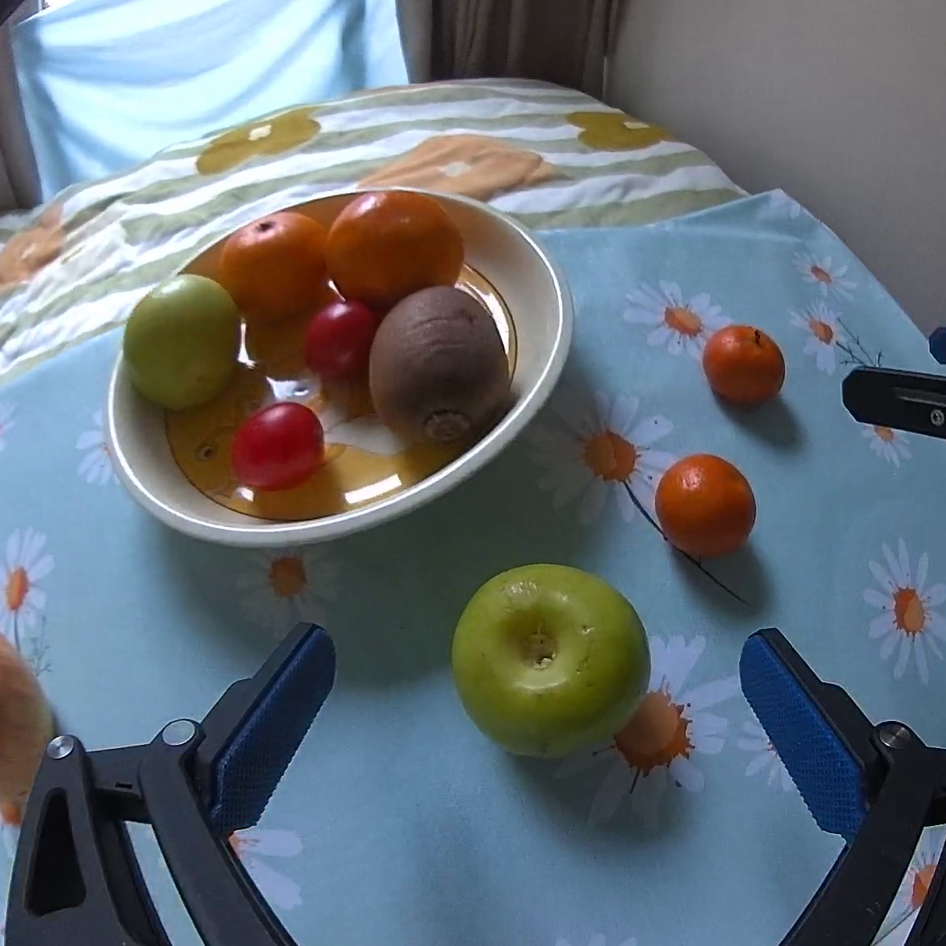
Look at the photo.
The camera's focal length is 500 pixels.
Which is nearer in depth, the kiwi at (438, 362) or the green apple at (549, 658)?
Going with the green apple.
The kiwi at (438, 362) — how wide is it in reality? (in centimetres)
About 4.7 cm, judging by the image.
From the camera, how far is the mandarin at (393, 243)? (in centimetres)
16.9 cm, roughly.
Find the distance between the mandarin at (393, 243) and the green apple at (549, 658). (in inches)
About 6.2 in, straight-line.
